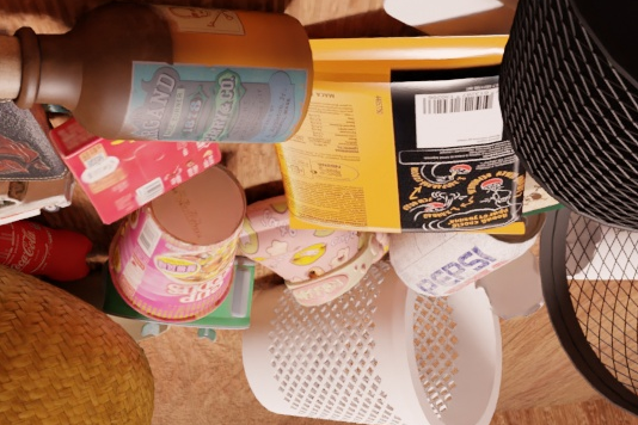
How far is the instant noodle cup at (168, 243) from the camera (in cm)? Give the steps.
Edges: (194, 176), (194, 321)
True span ≈ 10.4 cm
Apparent span = 321 - 176 = 145 px
Focal length ≈ 1100 px
Depth = focal length × true span / apparent span = 1100 × 10.4 / 145 = 78.9 cm
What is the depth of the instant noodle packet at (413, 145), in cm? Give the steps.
Edges: (276, 155), (517, 156)
True span ≈ 14.7 cm
Apparent span = √((517 - 276)² + (156 - 155)²) = 241 px
Depth = focal length × true span / apparent span = 1100 × 14.7 / 241 = 67.1 cm
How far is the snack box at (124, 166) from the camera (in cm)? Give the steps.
Edges: (97, 215), (218, 145)
True span ≈ 8.4 cm
Apparent span = √((218 - 97)² + (215 - 145)²) = 140 px
Depth = focal length × true span / apparent span = 1100 × 8.4 / 140 = 66.0 cm
